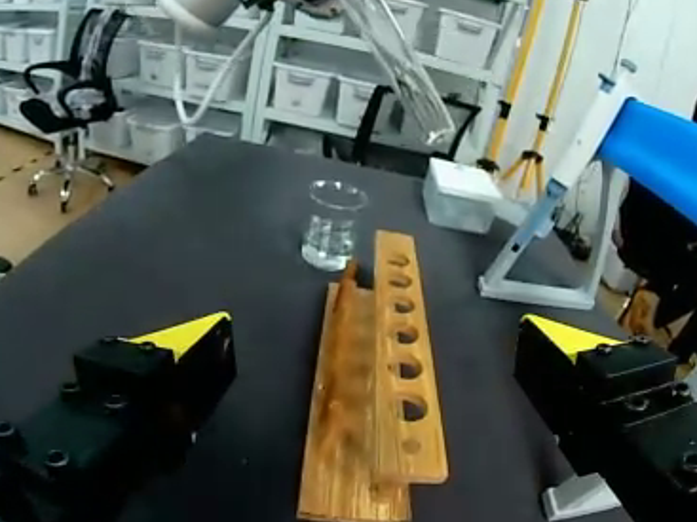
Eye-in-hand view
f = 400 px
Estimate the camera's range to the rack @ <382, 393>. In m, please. 0.211 m
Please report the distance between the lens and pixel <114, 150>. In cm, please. 205.0 cm
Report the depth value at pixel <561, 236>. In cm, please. 244.0 cm
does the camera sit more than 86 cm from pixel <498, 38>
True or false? True
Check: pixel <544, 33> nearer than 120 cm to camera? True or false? False
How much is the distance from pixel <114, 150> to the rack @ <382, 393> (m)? 2.423 m
